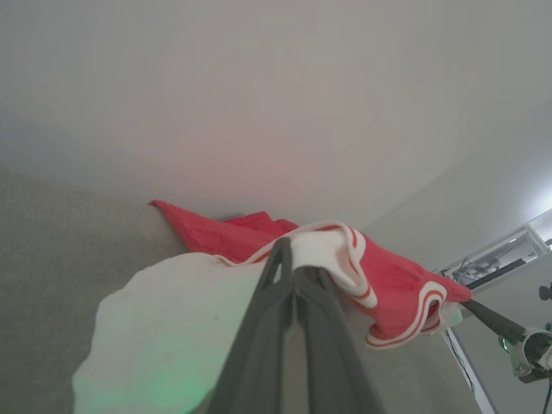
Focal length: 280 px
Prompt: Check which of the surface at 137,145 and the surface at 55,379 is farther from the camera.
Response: surface at 137,145

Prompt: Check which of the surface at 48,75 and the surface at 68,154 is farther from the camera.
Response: surface at 68,154

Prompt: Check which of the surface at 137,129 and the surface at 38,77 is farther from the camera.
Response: surface at 137,129

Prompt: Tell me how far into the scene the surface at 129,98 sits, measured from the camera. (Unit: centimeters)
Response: 32.8

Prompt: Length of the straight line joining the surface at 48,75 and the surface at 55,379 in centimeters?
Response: 28.1

